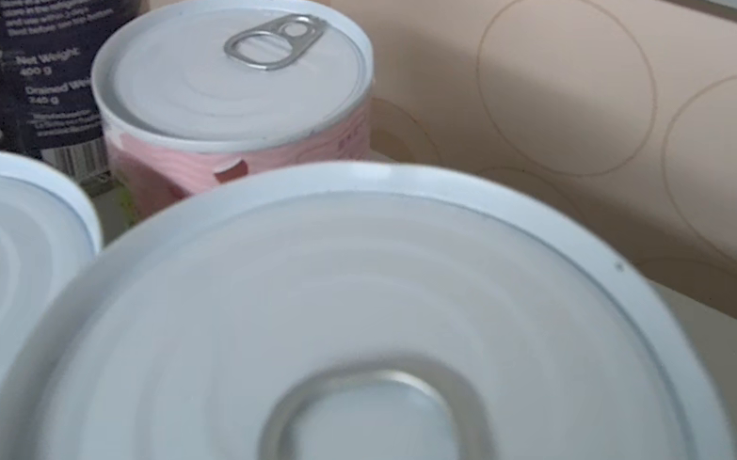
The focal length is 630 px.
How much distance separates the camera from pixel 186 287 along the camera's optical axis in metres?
0.085

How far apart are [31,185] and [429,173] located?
83mm

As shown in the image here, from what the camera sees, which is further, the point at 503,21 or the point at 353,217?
the point at 503,21

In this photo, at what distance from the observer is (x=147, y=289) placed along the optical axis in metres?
0.084

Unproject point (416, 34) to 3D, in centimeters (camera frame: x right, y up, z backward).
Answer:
(3.1, 11.7, -38.6)

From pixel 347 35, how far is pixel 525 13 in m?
0.187

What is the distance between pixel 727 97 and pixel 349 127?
22.0 centimetres

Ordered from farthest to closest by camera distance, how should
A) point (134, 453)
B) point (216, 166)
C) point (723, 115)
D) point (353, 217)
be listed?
point (723, 115), point (216, 166), point (353, 217), point (134, 453)

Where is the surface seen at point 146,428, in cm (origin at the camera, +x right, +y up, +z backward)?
(-2.4, -1.9, -7.2)

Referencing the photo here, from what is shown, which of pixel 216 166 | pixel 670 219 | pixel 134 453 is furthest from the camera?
pixel 670 219

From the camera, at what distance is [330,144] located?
0.504 ft

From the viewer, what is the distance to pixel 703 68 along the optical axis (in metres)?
0.290

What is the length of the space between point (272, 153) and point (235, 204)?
53 millimetres

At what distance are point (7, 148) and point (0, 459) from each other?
0.496ft

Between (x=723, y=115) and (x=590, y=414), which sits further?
(x=723, y=115)

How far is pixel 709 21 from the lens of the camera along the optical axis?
0.277m

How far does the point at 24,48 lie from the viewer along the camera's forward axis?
17.3 centimetres

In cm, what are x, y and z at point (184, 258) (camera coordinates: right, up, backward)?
(-2.5, -0.3, -8.8)

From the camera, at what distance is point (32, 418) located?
73 mm

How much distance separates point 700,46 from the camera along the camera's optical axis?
0.285 meters

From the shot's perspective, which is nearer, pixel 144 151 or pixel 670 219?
pixel 144 151

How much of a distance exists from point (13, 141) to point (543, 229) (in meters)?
0.171

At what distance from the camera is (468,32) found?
0.362m
